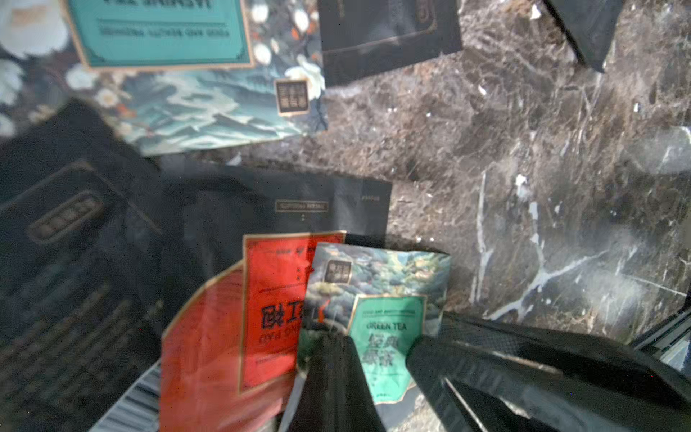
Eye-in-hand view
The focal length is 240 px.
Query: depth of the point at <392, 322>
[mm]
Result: approx. 97 mm
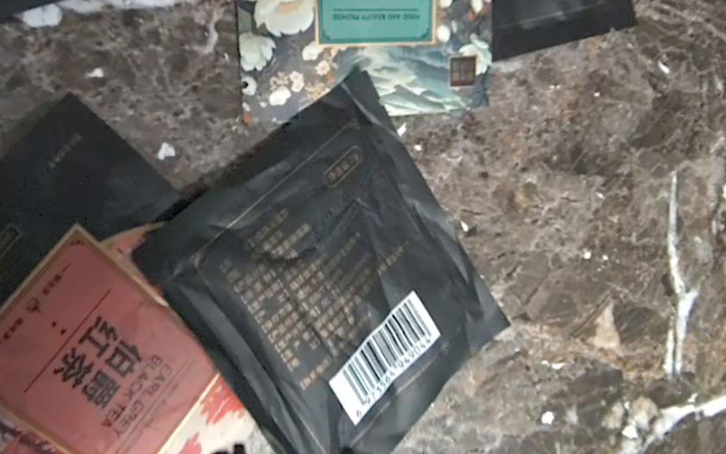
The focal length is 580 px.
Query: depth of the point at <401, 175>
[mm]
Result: approx. 172 mm
